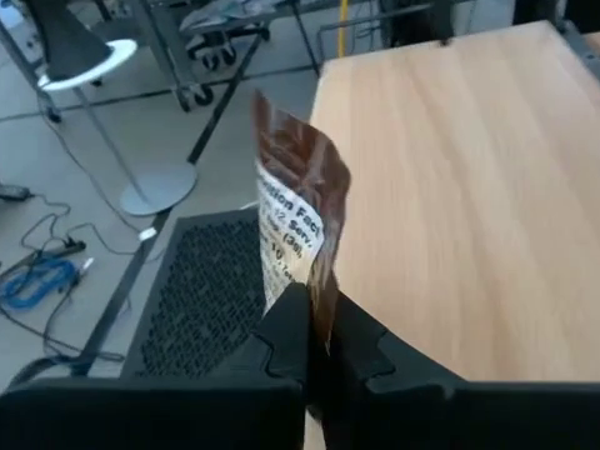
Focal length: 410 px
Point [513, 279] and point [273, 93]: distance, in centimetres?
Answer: 238 centimetres
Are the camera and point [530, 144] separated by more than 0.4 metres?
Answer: no
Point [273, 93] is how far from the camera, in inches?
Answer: 95 inches
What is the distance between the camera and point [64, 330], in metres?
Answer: 1.41 metres
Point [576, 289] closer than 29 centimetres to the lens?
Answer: yes
